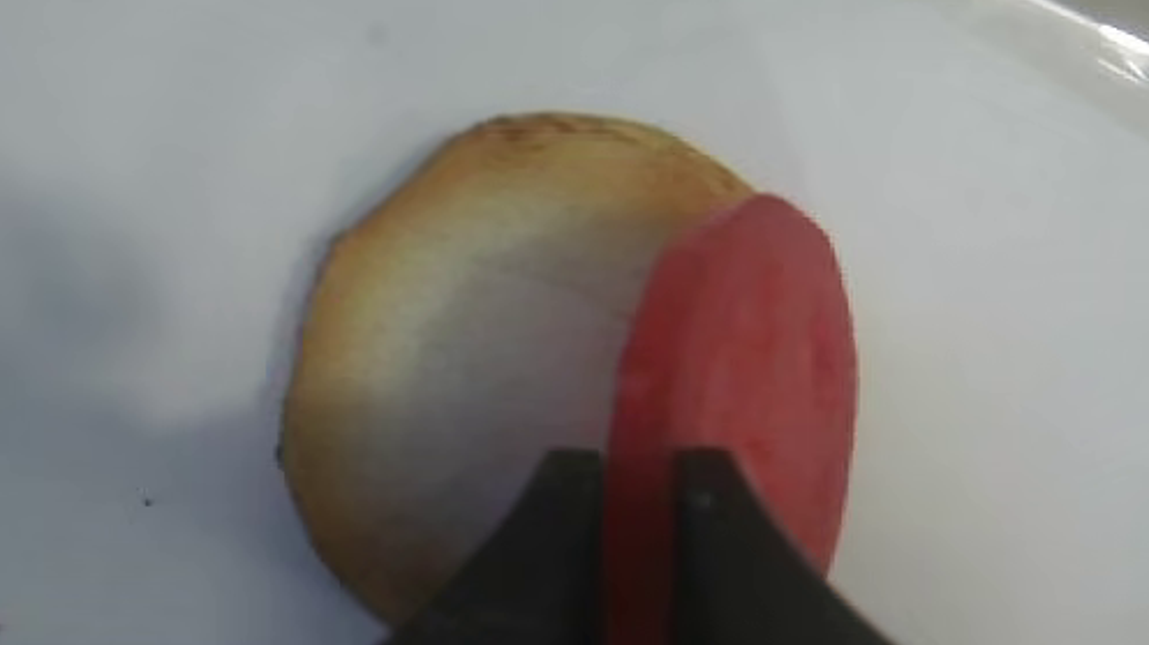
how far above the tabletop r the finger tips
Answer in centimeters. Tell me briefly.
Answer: The drop is 7.9 centimetres.
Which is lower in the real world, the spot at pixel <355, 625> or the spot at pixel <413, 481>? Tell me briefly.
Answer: It's the spot at pixel <355, 625>.
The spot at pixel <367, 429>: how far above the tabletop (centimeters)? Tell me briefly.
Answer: It's 2.4 centimetres up.
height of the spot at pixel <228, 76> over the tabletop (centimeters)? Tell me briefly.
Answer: Its height is 0.0 centimetres.
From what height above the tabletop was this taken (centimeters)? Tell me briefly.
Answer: The camera is at 19.9 centimetres.
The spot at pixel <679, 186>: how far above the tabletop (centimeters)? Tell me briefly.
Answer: It's 1.7 centimetres up.
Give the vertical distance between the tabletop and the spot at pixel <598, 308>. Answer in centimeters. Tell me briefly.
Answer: It's 2.3 centimetres up.
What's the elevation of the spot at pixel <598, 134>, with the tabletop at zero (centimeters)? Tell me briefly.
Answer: It's 1.5 centimetres up.
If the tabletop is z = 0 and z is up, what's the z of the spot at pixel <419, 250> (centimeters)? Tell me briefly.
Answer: Its height is 2.1 centimetres.
